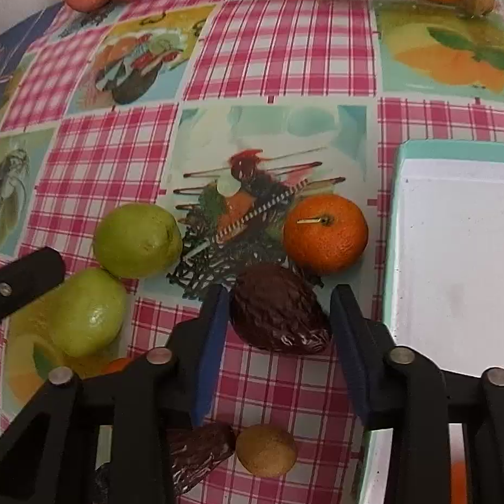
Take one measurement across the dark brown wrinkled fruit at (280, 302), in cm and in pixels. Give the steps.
Real size ≈ 3.3 cm
Opposite edges: (280, 264), (280, 353)
Size in pixels = 353 − 264 = 89 px
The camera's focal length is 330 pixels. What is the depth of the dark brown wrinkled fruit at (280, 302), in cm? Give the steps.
Depth = focal length × real size / size in pixels = 330 × 3.3 / 89 = 12.2 cm
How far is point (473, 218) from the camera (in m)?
0.139
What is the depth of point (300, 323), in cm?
11.3
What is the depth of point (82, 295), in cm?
13.4
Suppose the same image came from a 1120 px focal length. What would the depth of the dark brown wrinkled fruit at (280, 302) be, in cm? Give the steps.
Depth = focal length × real size / size in pixels = 1120 × 3.3 / 89 = 41.5 cm
